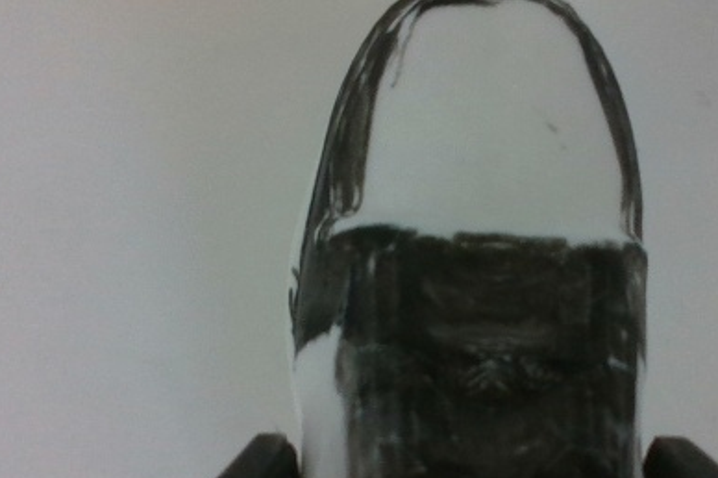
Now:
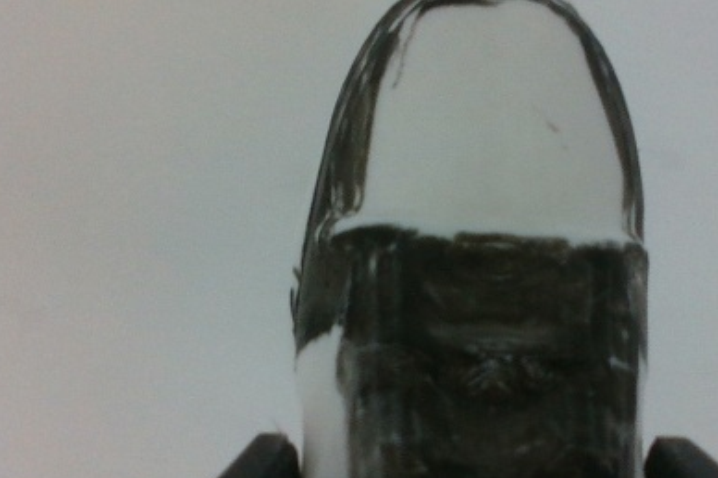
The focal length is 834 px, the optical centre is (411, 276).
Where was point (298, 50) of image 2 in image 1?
out of view
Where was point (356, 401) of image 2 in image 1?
on the gripper
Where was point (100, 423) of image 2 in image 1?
out of view
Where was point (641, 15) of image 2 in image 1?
out of view
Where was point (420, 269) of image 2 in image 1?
moved
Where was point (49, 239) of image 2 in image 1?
out of view
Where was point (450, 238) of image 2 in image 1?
moved
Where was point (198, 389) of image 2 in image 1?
out of view
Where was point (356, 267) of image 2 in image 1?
on the gripper
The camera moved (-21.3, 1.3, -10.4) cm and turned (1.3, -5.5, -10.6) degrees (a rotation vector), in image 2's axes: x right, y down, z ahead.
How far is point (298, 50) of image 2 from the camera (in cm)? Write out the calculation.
In image 1: out of view, so can't triangulate
Depth ≈ 31.2 cm
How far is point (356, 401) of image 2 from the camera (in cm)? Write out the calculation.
In image 1: it moves with the camera, so can't triangulate
Depth ≈ 8.9 cm
